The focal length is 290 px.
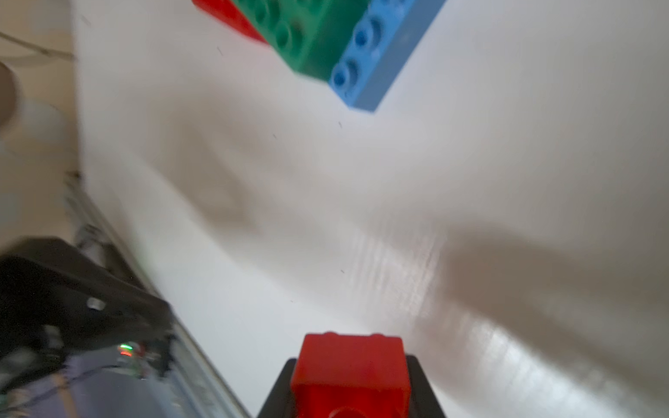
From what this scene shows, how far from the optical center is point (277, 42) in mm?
137

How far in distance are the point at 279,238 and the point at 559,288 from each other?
13.8cm

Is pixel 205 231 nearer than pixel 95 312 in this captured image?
No

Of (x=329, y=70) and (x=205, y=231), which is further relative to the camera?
(x=205, y=231)

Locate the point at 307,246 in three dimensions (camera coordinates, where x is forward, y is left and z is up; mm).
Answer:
(165, 15, -20)

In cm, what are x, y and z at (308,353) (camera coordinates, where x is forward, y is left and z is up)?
(7.7, 0.7, -3.6)

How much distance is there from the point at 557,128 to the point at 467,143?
27mm

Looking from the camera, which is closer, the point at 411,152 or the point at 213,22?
the point at 411,152

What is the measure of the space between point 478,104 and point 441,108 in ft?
0.043

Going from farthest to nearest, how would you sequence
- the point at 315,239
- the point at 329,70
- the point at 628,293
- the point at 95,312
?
the point at 95,312 > the point at 315,239 > the point at 329,70 > the point at 628,293

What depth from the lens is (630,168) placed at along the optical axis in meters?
0.083

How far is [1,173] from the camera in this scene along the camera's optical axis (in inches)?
18.81

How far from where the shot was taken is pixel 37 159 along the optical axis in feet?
1.635

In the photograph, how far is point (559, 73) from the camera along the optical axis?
90 millimetres

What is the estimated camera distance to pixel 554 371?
99 millimetres

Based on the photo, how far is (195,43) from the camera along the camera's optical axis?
0.216m

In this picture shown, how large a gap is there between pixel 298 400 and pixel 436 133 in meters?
0.096

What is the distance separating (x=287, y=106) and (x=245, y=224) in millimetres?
80

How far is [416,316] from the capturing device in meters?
0.126

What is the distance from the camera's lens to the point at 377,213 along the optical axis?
132mm

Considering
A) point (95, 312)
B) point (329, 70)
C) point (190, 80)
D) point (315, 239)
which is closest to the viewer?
point (329, 70)

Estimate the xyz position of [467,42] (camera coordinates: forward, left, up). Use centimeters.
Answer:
(10.3, -4.8, 5.6)

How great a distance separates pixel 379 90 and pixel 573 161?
3.02 inches
